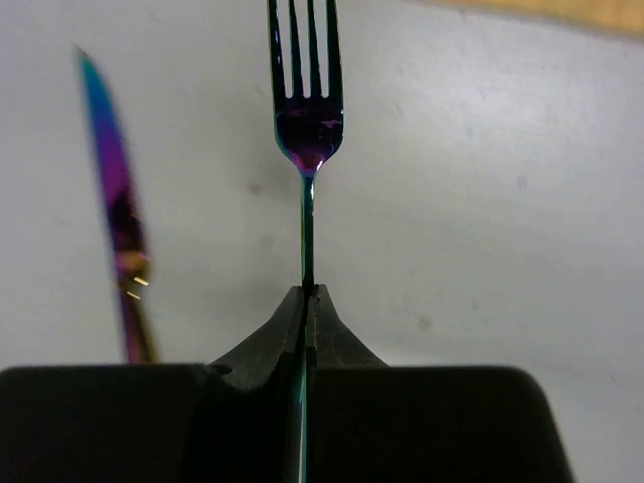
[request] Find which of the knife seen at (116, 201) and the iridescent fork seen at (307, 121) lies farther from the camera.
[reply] the knife
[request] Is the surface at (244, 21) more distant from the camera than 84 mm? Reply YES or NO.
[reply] YES
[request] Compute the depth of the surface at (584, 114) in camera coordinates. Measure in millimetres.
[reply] 182 mm
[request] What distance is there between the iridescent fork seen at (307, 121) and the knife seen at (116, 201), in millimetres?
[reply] 122 mm
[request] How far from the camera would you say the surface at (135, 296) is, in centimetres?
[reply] 20.9 cm
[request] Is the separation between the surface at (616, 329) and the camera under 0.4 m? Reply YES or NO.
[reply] YES
